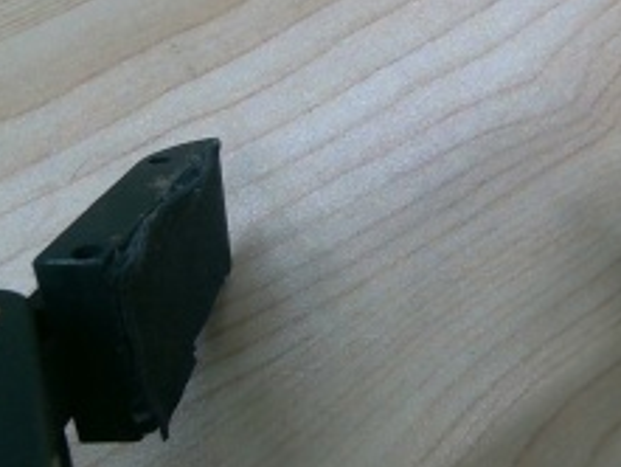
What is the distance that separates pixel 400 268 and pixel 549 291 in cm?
2.5

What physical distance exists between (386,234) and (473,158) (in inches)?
0.86

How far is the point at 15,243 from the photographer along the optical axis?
0.369ft

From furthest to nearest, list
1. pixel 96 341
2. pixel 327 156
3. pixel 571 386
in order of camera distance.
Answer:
pixel 327 156
pixel 571 386
pixel 96 341

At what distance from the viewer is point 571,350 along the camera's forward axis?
94 mm

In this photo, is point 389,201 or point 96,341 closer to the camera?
point 96,341

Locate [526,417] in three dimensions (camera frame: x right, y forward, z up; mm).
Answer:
(33, 91, -28)

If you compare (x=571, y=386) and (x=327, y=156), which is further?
(x=327, y=156)

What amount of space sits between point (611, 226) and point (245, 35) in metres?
0.080

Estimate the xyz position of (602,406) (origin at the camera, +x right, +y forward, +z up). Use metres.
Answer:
(0.045, 0.090, -0.027)

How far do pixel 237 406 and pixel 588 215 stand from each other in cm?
6.7

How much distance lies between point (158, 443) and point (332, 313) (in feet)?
0.105

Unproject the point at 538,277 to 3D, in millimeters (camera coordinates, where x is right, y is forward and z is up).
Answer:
(38, 99, -7)

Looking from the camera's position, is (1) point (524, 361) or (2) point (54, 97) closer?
(1) point (524, 361)

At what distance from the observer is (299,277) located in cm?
10.4

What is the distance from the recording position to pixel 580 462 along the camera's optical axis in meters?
0.088

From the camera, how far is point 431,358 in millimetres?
96

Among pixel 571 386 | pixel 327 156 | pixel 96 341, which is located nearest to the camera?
pixel 96 341

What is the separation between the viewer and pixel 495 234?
103 millimetres

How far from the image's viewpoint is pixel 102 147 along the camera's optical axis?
4.64 inches

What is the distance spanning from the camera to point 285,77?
120mm

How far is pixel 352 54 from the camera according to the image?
0.120 metres

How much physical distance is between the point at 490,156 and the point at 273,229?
4.1cm
